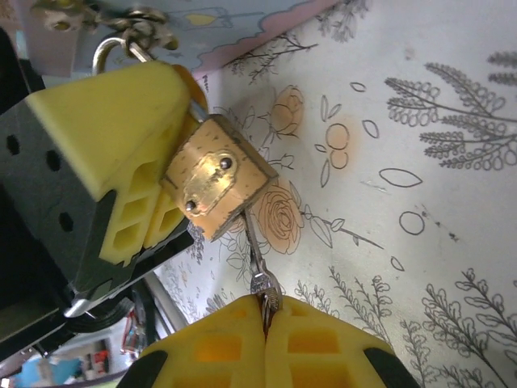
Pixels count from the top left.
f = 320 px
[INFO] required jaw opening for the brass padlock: 28 mm
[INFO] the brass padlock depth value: 89 mm
